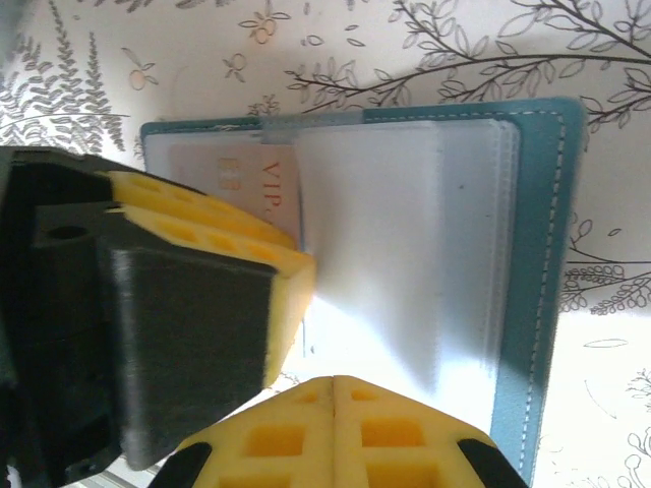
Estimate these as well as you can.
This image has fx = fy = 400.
Pixel column 342, row 48 vs pixel column 229, row 418: is the first one farther from the camera? Write 1 for yes and 0 for no. 1
how far past pixel column 41, row 224 is pixel column 618, row 410, depth-wise around 4.0 centimetres
What's the depth of pixel column 305, row 110 in this frame? around 13.4 centimetres
What's the range from the camera to pixel column 74, row 197? around 10.2 centimetres
Estimate the distance from the camera to pixel column 425, row 127. around 10.8 centimetres
